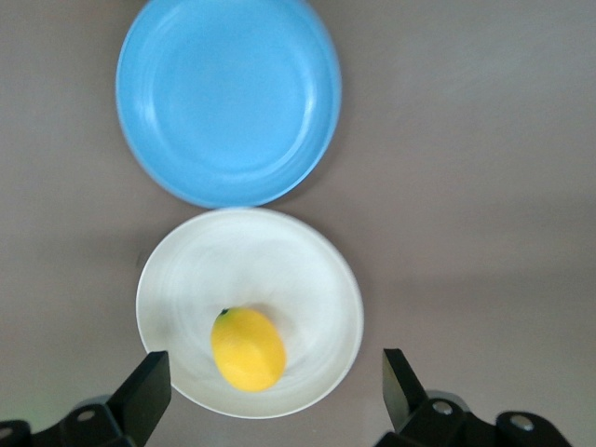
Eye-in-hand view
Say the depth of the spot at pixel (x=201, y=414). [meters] 0.414 m.
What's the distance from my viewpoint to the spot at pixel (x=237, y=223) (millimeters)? That's 347 mm.
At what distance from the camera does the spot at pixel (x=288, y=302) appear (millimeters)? 370 mm.
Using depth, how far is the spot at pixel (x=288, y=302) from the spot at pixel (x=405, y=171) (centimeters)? They're about 17.3 cm apart.
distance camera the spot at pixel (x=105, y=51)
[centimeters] Around 33.6 cm.
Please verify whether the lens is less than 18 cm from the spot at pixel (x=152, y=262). No.
